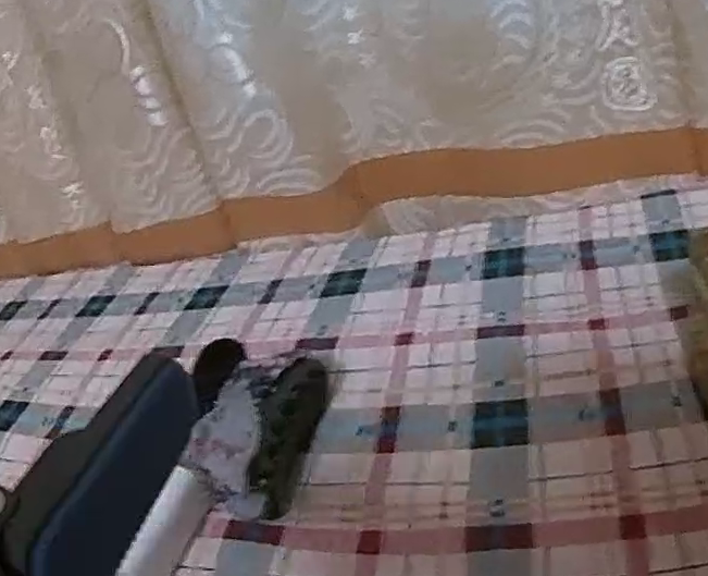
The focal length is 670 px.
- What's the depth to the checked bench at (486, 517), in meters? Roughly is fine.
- Around 0.21 m.
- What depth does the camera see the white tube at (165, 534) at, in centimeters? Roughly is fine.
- Around 21 cm.
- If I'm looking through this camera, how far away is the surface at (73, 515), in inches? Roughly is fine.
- Around 3 in.
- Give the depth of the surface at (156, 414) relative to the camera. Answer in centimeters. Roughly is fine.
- Around 10 cm.
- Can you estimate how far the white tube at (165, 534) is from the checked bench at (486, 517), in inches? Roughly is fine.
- Around 4 in.
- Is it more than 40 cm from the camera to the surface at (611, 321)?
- No.
